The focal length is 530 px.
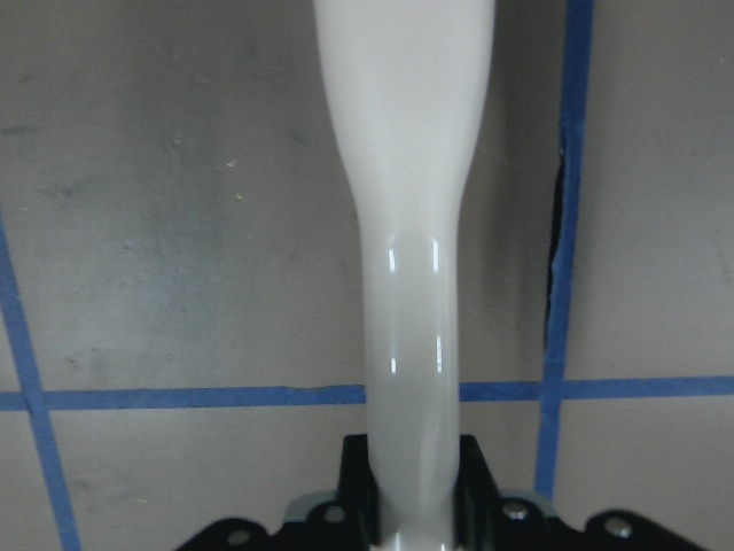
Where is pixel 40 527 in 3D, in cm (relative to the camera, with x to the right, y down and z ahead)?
(-16.5, 12.6, 26.7)

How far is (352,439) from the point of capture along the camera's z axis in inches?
6.17

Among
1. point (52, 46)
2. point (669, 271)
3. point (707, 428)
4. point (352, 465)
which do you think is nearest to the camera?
point (352, 465)

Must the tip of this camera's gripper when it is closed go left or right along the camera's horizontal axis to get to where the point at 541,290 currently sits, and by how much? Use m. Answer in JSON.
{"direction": "right", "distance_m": 0.062}

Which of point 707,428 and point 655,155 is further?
point 707,428

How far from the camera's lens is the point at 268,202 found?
21.7 centimetres

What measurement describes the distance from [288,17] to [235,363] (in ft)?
0.474

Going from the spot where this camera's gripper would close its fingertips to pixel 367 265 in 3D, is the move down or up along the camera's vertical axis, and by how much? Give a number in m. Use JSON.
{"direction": "up", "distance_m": 0.060}

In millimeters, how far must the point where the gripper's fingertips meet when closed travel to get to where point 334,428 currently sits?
95

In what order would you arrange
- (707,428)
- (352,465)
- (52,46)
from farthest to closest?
(707,428) > (52,46) > (352,465)

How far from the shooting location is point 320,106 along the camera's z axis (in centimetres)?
20.6

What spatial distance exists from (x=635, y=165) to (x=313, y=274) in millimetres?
138

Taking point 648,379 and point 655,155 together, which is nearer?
point 655,155

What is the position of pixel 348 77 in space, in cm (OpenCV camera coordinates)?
(-0.4, -4.2, 11.1)

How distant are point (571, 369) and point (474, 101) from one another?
6.33 inches

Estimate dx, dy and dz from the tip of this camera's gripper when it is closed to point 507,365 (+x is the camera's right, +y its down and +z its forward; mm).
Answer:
(50, -18, 79)

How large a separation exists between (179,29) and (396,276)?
0.143m

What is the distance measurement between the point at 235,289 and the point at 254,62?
3.61 inches

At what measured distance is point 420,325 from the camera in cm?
12.0

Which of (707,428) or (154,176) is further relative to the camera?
(707,428)

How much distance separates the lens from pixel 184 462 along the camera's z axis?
255 mm

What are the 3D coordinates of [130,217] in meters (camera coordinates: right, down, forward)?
(-0.098, -0.025, 0.219)

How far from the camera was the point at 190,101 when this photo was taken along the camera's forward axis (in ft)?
0.673

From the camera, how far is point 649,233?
220mm

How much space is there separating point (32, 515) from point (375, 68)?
0.923 ft

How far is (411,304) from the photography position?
119 millimetres

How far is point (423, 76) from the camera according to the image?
110 mm
